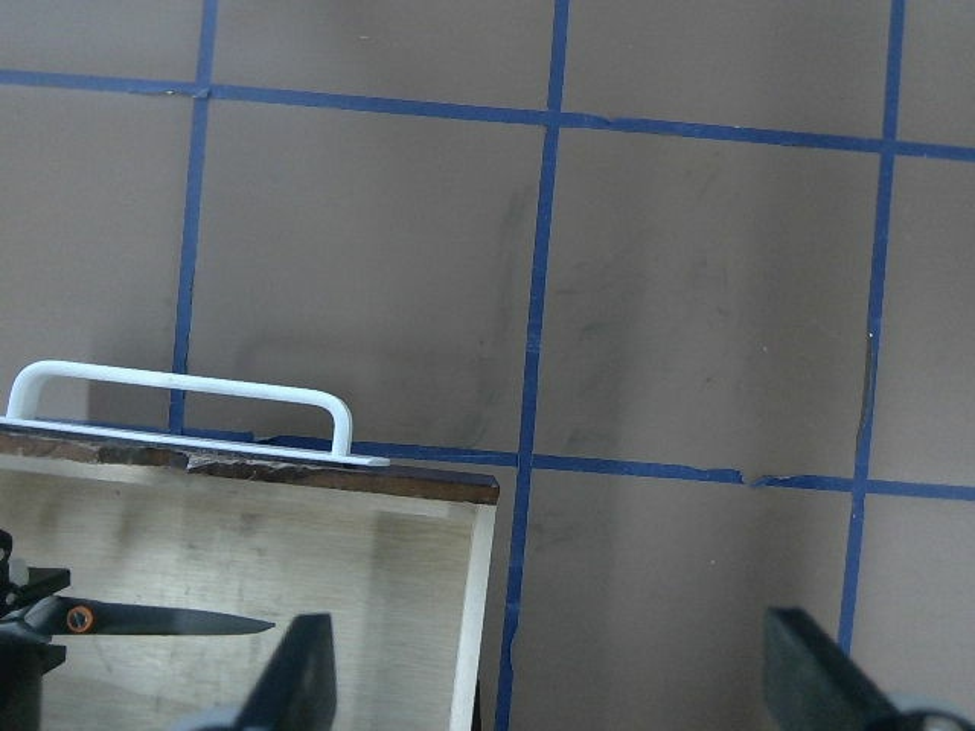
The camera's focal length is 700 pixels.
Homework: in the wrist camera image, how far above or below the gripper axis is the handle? It's 0.028 m up.
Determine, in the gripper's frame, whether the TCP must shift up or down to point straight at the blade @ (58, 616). Go down.
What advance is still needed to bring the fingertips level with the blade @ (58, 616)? Approx. 0.131 m.
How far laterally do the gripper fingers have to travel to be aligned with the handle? For the handle: 0.241 m left.
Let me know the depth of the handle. Maybe 0.344 m.
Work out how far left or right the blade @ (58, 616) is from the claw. It comes to 0.194 m left.
